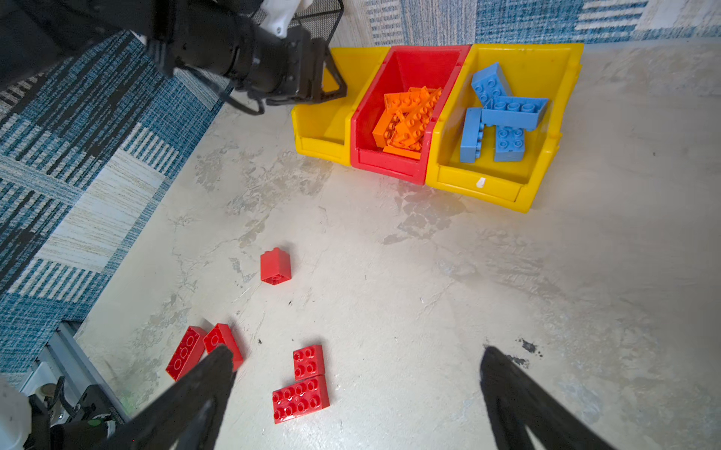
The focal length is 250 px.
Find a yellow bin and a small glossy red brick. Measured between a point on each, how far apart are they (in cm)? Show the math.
Yellow bin: at (542, 69), depth ≈ 31.0 cm
Small glossy red brick: at (309, 363), depth ≈ 30.6 cm
Gap across the image ≈ 43.9 cm
Depth gap = 31.0 - 30.6 = 0.4 cm
Straight-line distance = √(gap across the image² + depth gap²) = √(43.9² + 0.4²) = 43.9 cm
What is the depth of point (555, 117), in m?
0.257
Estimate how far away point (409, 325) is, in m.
0.302
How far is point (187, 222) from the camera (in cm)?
53.3
